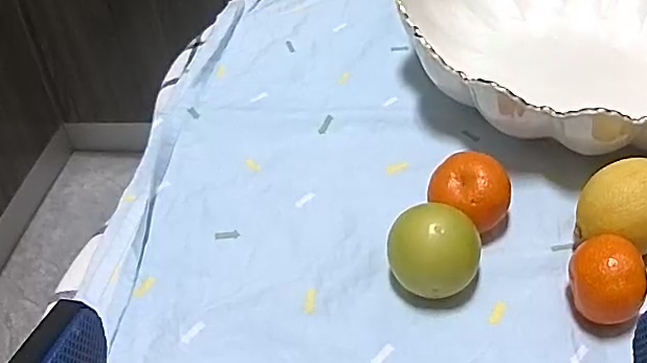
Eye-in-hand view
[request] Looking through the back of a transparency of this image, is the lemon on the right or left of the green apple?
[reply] Left.
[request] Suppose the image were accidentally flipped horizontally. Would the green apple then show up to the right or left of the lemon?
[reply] Right.
